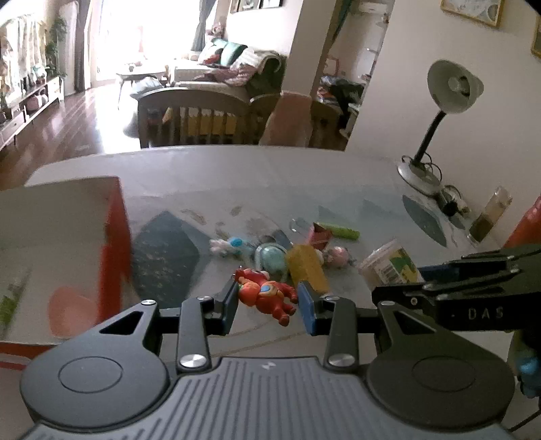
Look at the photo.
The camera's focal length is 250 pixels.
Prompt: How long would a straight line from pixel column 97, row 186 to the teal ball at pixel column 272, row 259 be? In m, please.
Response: Approximately 0.246 m.

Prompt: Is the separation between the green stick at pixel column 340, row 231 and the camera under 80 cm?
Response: yes

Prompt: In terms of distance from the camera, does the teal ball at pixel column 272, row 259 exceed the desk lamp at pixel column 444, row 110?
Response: no

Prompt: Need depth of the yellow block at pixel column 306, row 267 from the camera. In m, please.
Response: It's about 0.314 m away.

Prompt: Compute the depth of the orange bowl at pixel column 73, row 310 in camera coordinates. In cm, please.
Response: Roughly 22.2 cm.

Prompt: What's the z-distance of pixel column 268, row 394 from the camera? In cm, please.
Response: About 4.6 cm from the camera.

